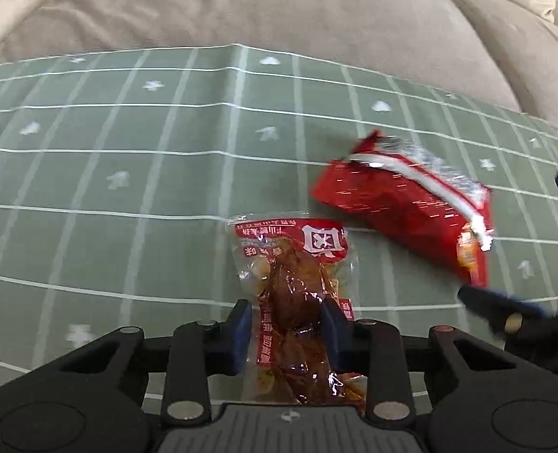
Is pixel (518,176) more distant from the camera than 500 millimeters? Nope.
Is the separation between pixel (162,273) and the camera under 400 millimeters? Yep.
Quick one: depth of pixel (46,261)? 170 millimeters.
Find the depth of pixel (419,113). 281 millimeters.
